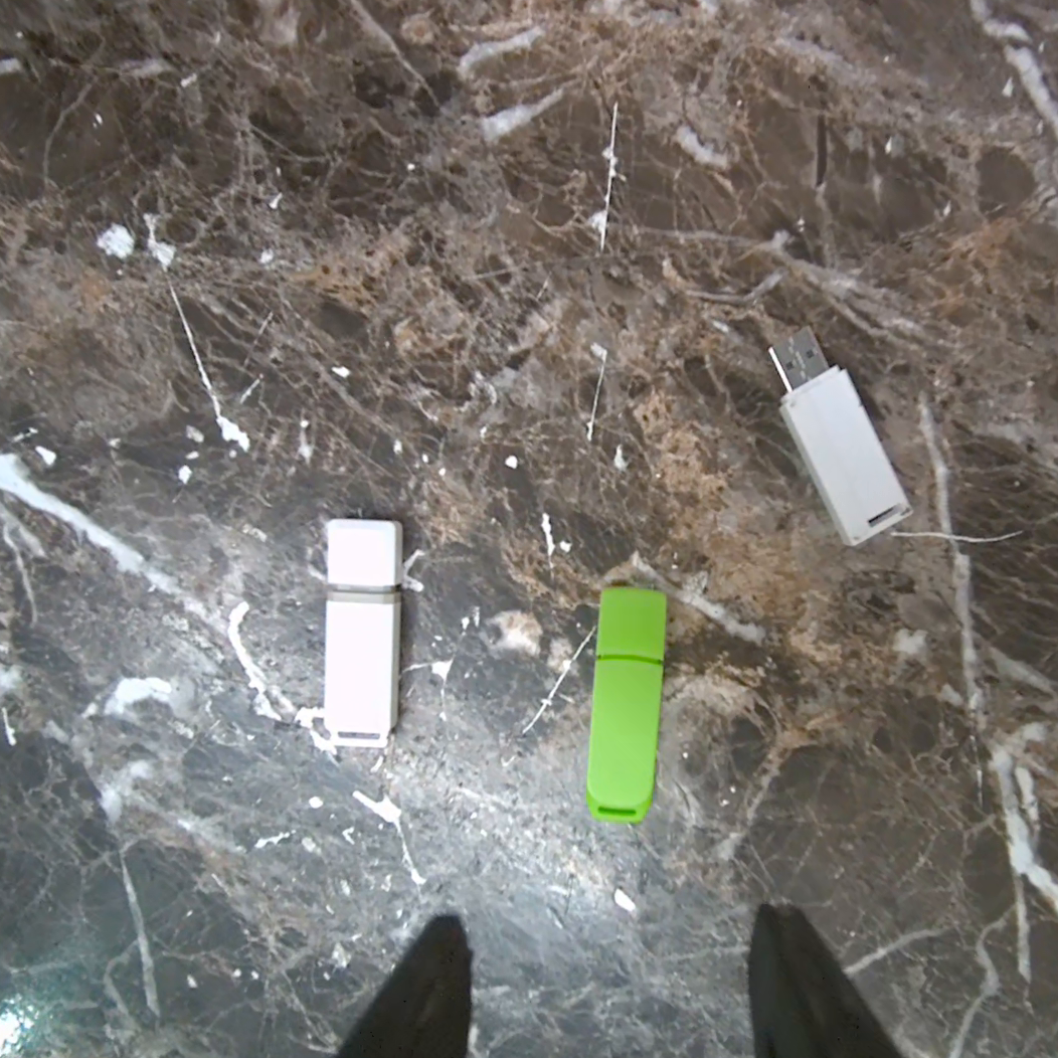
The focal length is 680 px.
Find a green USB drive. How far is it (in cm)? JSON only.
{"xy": [627, 698], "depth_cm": 18.1}
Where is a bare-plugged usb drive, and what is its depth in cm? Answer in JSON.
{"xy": [828, 421], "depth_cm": 17.6}
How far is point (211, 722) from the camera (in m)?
0.190
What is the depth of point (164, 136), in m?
0.180
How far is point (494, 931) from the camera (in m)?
0.194
